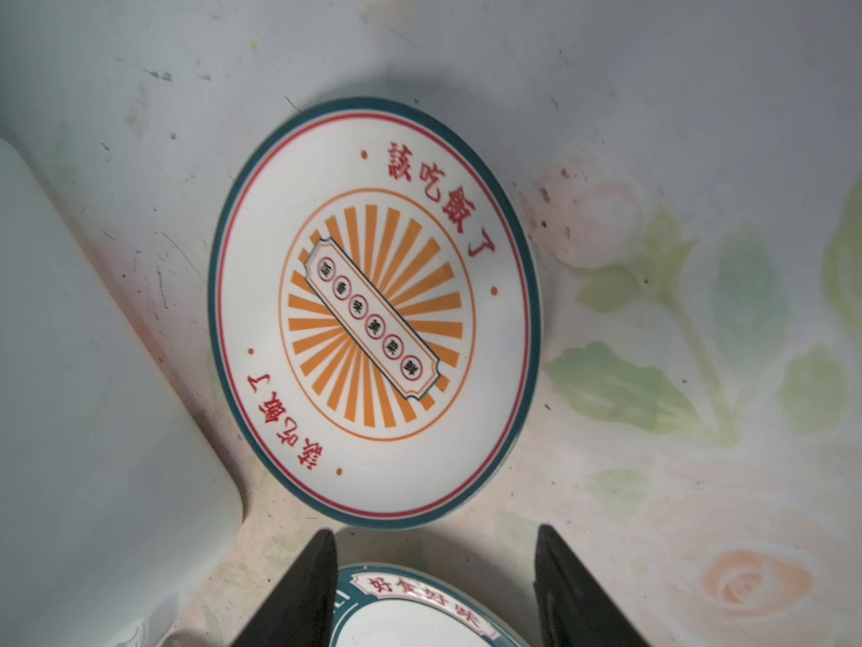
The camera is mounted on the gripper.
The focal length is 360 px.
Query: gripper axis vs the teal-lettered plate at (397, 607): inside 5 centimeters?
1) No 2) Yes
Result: 1)
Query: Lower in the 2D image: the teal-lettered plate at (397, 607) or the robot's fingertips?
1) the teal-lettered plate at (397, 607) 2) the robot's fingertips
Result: 1)
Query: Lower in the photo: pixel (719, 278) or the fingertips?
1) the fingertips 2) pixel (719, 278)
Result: 1)
